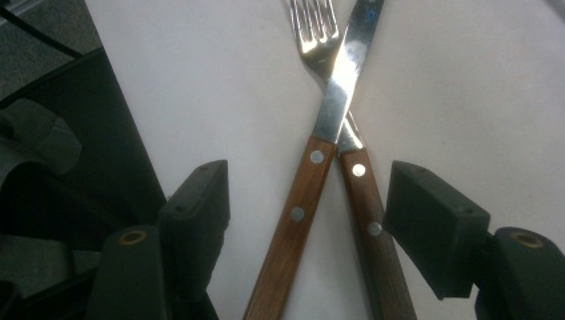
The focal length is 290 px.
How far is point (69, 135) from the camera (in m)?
0.24
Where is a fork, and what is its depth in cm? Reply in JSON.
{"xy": [312, 19], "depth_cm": 16.3}
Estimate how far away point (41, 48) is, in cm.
91.4
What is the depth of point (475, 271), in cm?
6.8
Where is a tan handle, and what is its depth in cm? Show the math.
Position in the image: (265, 307)
Edge pixels: (277, 227), (305, 237)
Span in pixels = √((305 - 277)² + (237 - 227)²) = 30 px
Real span ≈ 1.4 cm
Distance = focal length · real span / span in pixels = 290 · 1.4 / 30 = 13.5 cm
